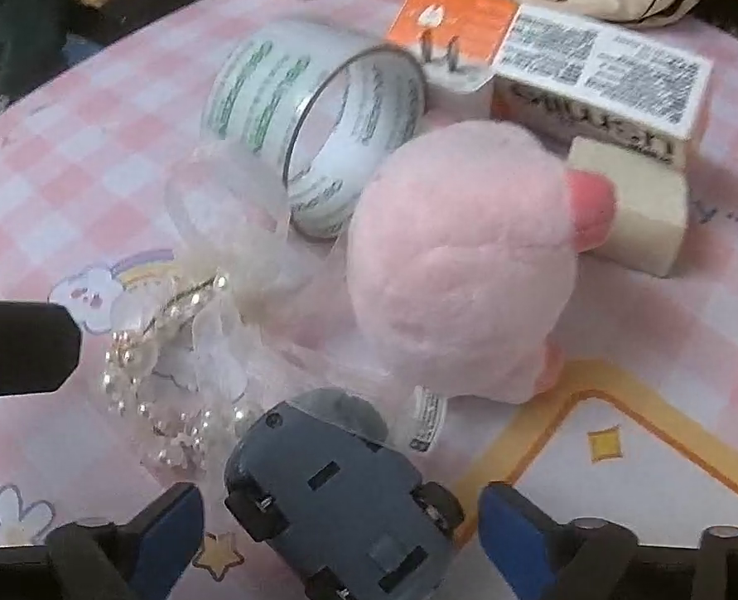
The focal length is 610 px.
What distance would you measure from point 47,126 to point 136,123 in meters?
0.06

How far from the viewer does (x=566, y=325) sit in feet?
0.75

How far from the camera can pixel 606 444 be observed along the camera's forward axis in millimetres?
197

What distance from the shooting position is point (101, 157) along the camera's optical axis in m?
0.31

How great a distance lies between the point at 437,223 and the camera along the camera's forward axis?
0.16 m

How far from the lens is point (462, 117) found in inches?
9.72

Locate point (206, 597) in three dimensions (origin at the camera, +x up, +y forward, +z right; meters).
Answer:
(-0.090, 0.170, -0.049)

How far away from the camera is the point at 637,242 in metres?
0.23

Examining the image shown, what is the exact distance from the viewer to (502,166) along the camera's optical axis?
0.547ft

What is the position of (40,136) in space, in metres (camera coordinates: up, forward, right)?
(0.102, 0.326, -0.195)

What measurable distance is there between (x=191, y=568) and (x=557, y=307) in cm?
13.7

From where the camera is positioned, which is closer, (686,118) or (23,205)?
(686,118)

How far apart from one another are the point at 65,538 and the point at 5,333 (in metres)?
0.04

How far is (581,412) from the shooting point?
20.5 centimetres

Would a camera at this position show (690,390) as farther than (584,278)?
No

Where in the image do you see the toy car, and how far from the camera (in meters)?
(340, 509), 0.144 meters

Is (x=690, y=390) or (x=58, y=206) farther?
(x=58, y=206)

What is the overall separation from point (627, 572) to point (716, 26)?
1.620ft

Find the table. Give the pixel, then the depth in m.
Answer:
[27, 194], 0.292 m
